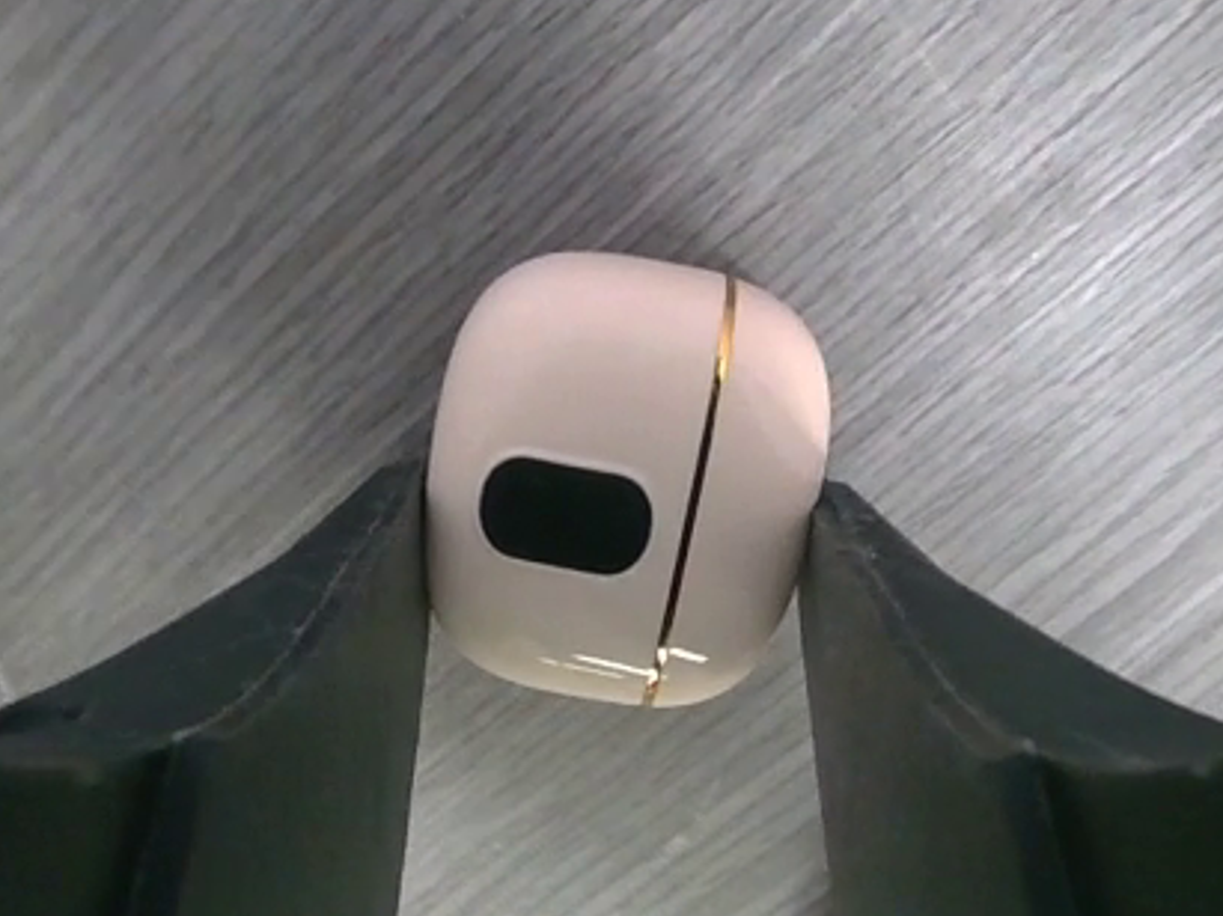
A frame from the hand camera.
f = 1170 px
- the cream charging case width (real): 4.2 centimeters
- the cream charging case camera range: 12.4 centimeters
